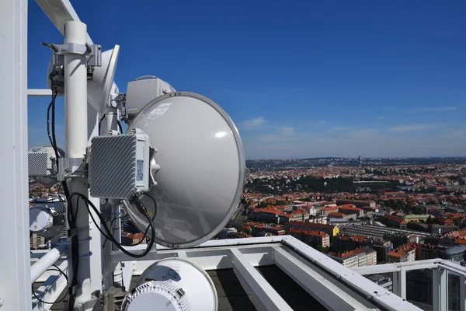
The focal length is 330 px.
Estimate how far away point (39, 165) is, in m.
2.562
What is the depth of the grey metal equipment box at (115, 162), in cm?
159.7
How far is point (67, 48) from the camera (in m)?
1.842
